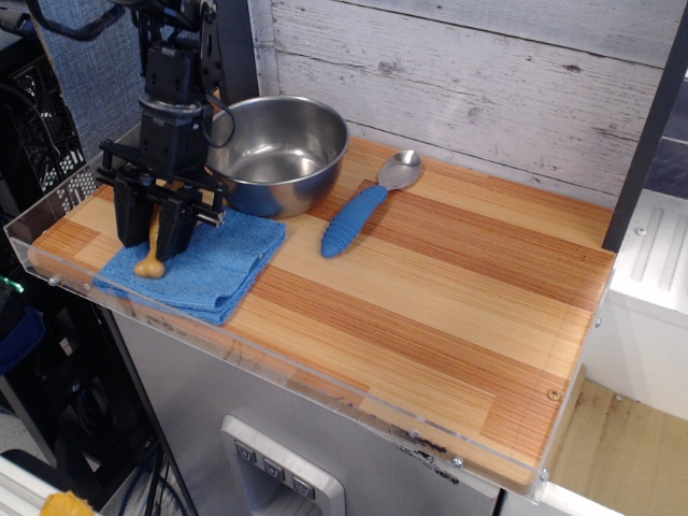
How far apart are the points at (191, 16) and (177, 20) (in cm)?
0.9
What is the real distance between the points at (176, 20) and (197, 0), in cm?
1.7
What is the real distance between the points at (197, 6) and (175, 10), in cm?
2.6
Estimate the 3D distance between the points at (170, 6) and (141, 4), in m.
0.017
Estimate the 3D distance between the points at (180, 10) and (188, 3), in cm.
1.1
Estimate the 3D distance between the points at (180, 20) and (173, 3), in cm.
1.4
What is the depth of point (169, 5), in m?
0.366
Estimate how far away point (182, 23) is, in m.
0.391
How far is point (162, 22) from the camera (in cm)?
40.4
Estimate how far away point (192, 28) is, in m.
0.400
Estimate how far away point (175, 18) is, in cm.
38.3
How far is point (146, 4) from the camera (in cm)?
36.5
